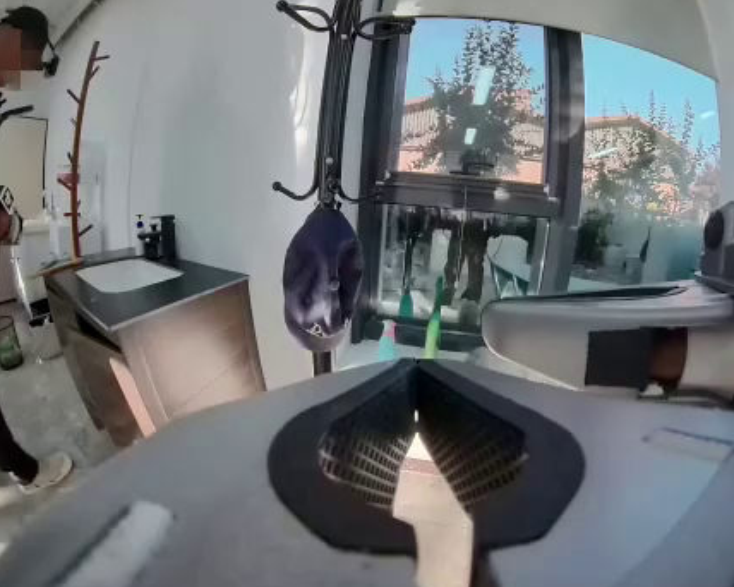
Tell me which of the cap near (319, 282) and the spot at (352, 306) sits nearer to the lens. the cap near (319, 282)
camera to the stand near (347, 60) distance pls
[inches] 14.2 inches
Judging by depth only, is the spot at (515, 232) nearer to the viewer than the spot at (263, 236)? no
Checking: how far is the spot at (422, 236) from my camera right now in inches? 43.7 inches
